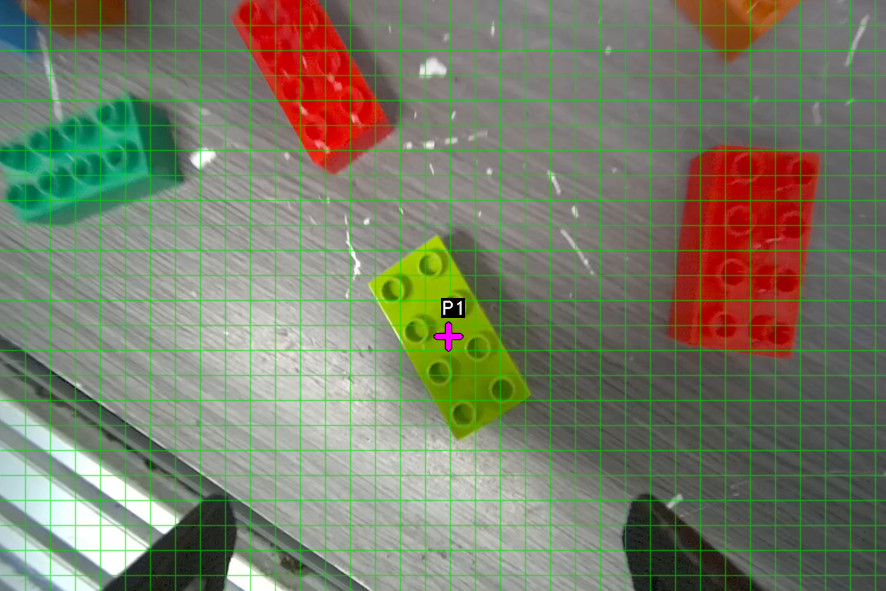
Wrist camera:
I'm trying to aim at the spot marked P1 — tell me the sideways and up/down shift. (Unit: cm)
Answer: 0.3 right / 0.5 up
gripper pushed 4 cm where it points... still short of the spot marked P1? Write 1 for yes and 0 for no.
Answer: 1
